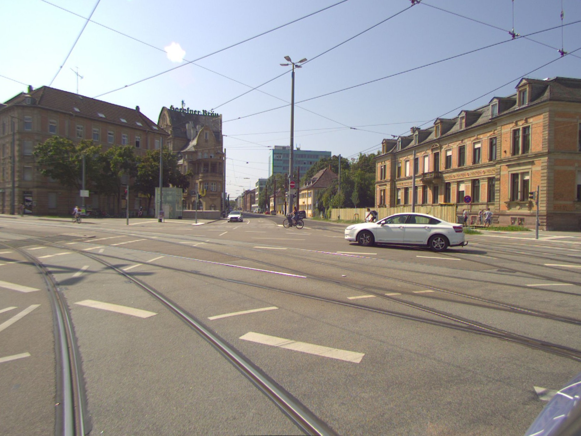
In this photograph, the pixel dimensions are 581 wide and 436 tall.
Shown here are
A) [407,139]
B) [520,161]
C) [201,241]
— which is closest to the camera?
[201,241]

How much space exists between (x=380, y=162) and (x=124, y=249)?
57.7 meters

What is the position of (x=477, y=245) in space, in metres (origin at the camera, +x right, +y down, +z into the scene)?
(8.42, 1.17, 16.53)

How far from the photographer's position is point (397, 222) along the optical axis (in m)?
14.6

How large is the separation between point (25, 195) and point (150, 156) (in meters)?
18.8

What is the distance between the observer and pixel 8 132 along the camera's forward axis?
52.8m

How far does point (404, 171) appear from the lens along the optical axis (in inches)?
2280

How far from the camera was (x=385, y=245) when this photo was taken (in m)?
15.2

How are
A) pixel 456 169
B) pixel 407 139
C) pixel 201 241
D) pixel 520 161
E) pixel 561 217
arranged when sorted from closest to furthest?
pixel 201 241 < pixel 561 217 < pixel 520 161 < pixel 456 169 < pixel 407 139

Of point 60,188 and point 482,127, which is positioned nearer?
point 482,127

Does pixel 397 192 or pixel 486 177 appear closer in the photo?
pixel 486 177

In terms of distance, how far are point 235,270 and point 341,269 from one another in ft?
8.51

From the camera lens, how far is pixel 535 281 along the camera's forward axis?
7954mm

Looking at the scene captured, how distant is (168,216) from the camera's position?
47.4 m

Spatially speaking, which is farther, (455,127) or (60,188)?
(60,188)

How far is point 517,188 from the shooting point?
3558cm

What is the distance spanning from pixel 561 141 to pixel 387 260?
3013 cm

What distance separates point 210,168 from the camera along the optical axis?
7808 cm

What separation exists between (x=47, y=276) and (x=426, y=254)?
10.8 meters

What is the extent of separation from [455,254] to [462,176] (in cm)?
3561

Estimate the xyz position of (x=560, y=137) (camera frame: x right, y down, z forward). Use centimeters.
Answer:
(2325, -666, 3171)

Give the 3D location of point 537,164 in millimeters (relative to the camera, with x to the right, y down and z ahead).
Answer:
(22004, -4626, 32847)

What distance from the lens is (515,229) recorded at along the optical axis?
101ft
